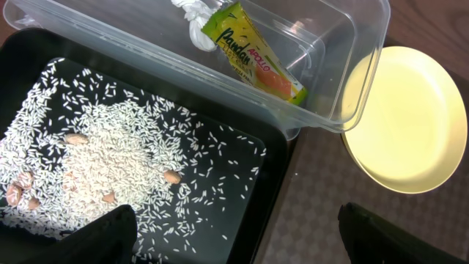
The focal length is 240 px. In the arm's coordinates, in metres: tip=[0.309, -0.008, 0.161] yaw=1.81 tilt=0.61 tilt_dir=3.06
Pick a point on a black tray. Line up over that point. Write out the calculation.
Black tray: pixel (34, 45)
Spot straight below the gripper: (200, 181)
Offset right in the image ≈ -0.158 m
Offset up in the image ≈ 0.125 m
Image right, in the arm's axes = (cos(yaw), sin(yaw)) = (cos(1.81), sin(1.81)) = (-0.237, 0.972)
Image up, in the arm's axes = (-sin(yaw), cos(yaw)) = (-0.972, -0.237)
Move = offset right · image right + offset up · image up = -0.158 · (-0.237, 0.972) + 0.125 · (-0.972, -0.237) = (-0.084, -0.183) m
Target = tip + move = (0.309, -0.008) + (-0.084, -0.183) = (0.225, -0.191) m
Distance to move = √((-0.084)² + (-0.183)²) = 0.201 m
Already lined up (within 0.02 m)? 0.201 ≥ 0.02, so no
